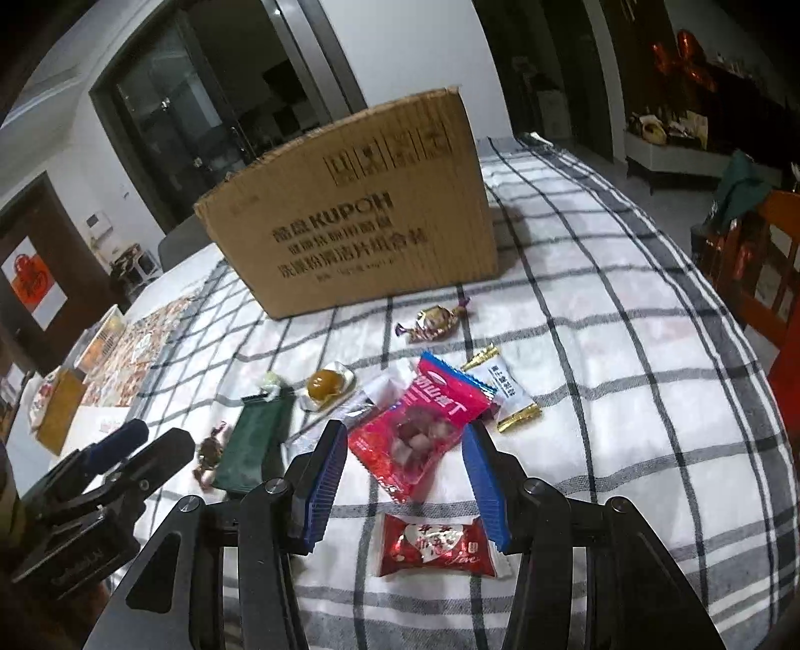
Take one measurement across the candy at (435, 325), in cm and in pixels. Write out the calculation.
Real span ≈ 2.2 cm
Edge pixels: (429, 307), (439, 337)
Span in pixels = √((439 - 429)² + (337 - 307)²) = 32 px
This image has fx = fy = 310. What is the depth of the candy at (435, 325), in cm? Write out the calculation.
Depth = focal length · real span / span in pixels = 310 · 2.2 / 32 = 21.3 cm
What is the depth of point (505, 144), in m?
0.499
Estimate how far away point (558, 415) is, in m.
0.152
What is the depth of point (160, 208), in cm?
143.7
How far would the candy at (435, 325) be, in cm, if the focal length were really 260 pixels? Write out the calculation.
Depth = focal length · real span / span in pixels = 260 · 2.2 / 32 = 17.9 cm
